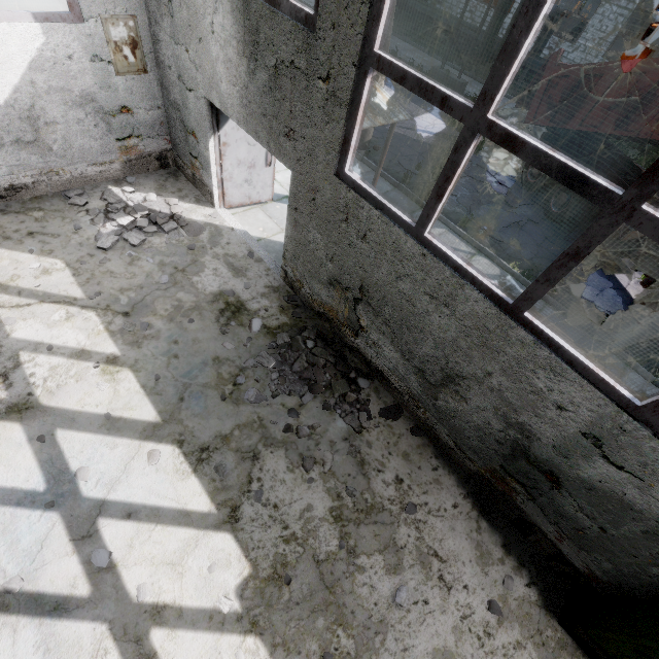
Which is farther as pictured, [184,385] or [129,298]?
[129,298]

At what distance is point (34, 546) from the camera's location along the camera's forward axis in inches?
141

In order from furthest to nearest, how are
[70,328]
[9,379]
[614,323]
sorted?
1. [614,323]
2. [70,328]
3. [9,379]

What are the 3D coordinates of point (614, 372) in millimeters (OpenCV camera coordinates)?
(5981, 898, 6922)

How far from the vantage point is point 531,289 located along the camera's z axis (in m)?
3.01

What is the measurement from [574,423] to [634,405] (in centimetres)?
56

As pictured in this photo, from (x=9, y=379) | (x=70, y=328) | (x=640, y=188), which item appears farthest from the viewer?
(x=70, y=328)

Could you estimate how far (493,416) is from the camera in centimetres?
399

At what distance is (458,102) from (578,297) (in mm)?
7517

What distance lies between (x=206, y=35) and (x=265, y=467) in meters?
6.19

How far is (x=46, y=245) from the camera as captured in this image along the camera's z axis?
5.86m

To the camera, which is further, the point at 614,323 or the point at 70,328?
the point at 614,323

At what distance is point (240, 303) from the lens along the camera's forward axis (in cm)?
595

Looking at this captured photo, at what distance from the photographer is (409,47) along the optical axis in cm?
1823

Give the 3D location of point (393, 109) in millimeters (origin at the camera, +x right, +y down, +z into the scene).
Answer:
(950, -3245, 4863)

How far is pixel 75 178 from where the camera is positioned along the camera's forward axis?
6715mm

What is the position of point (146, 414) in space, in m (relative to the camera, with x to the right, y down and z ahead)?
(-2.53, 1.18, 4.56)

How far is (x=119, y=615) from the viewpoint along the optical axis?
3395 millimetres

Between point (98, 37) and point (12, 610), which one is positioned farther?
point (98, 37)

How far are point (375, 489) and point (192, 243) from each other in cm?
555

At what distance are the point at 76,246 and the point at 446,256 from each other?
20.9 feet

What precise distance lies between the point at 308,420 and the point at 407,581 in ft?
7.62

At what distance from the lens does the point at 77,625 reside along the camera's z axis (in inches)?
130
